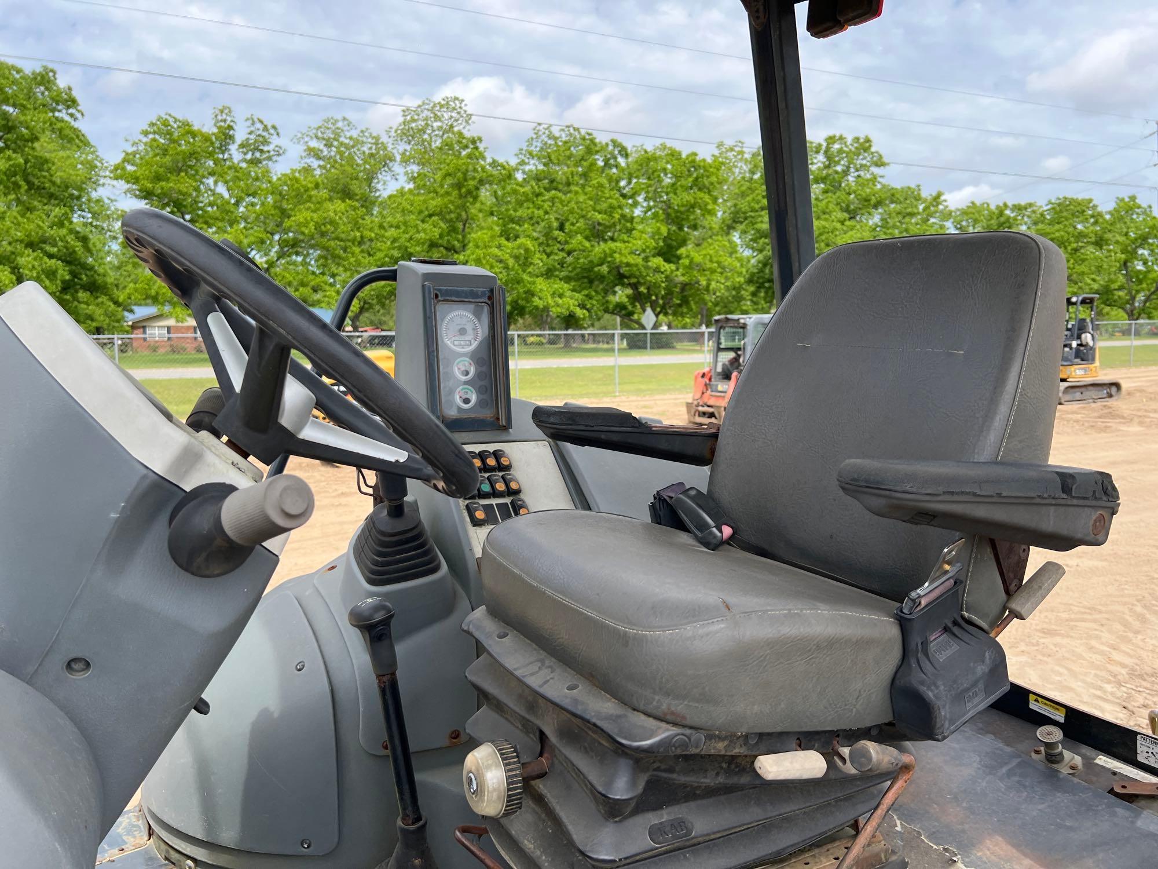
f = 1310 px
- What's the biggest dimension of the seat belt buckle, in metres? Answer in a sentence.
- Based on the photo, the length of the seat belt buckle is estimated at 0.11 m.
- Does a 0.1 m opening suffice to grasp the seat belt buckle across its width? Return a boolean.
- true
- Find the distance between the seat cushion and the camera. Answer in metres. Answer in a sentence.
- The depth of the seat cushion is 1.26 m.
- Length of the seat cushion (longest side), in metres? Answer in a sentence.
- The span of the seat cushion along its longest direction is 0.43 m.
